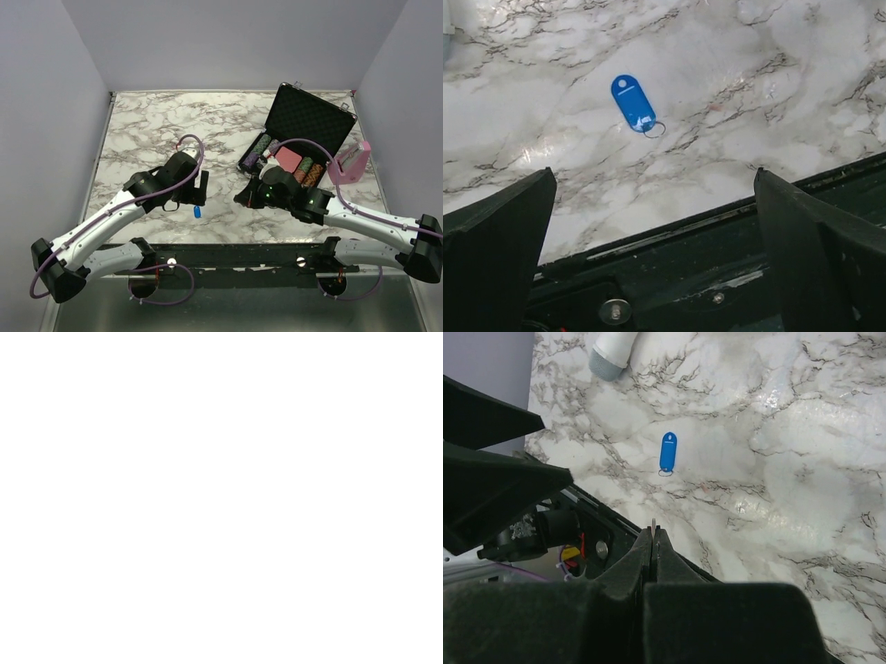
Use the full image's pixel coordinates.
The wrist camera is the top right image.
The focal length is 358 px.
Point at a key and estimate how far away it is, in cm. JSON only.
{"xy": [632, 103], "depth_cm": 28.1}
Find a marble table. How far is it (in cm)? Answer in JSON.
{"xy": [785, 21], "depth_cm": 28.1}
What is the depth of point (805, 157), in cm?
32.2
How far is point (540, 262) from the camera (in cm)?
31.4
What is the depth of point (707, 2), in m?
0.268
